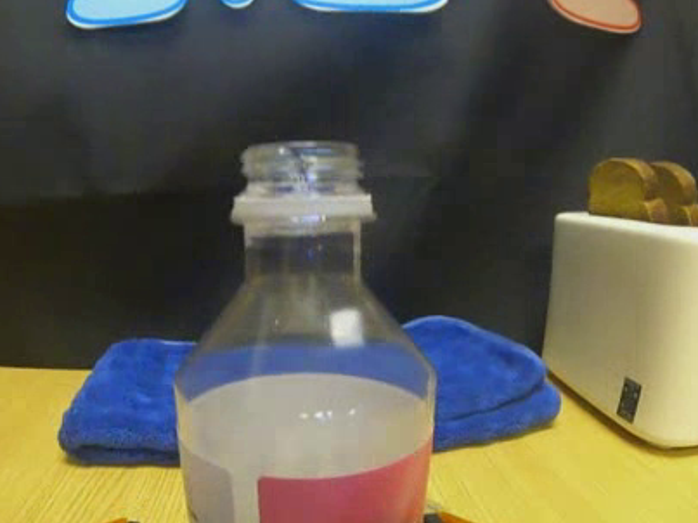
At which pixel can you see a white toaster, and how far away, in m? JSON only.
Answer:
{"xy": [669, 328], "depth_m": 0.307}

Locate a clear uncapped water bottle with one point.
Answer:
(305, 516)

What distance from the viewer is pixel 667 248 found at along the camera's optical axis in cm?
30.8

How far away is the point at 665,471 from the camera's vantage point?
0.288 m

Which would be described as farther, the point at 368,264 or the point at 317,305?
the point at 368,264

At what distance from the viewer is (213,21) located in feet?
1.452

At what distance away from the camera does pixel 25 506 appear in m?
0.240

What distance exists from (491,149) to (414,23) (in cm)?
15.5

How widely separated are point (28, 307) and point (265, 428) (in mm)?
458

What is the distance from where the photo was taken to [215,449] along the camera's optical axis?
0.098 meters

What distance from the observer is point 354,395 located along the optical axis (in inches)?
3.97

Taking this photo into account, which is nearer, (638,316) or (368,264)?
(638,316)

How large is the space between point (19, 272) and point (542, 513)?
47.7 cm

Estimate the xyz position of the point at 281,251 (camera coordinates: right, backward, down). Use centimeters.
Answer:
(-1.4, -11.2, -0.2)

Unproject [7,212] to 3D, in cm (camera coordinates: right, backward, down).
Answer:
(-31.0, -43.3, -5.6)

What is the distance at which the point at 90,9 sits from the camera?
0.417m

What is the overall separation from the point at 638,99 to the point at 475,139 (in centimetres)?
22.8

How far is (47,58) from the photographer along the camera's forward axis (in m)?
0.417

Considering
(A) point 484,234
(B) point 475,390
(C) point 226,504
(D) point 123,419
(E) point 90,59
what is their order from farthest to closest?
(A) point 484,234 > (E) point 90,59 > (B) point 475,390 > (D) point 123,419 > (C) point 226,504
